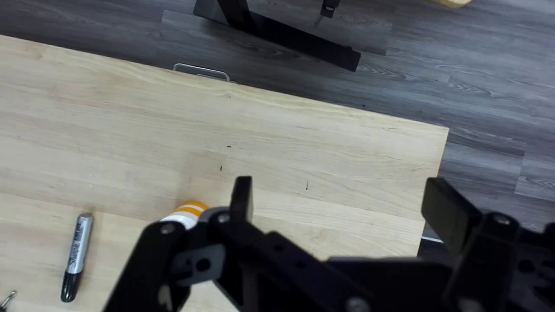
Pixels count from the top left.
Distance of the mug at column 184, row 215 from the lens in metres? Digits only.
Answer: 0.419
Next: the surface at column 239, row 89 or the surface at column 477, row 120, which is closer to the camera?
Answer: surface at column 239, row 89
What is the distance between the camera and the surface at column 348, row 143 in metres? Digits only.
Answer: 0.488
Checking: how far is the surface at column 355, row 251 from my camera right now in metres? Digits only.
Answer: 0.505
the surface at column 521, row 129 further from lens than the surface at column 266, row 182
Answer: Yes
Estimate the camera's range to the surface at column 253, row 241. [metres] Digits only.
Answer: 0.096
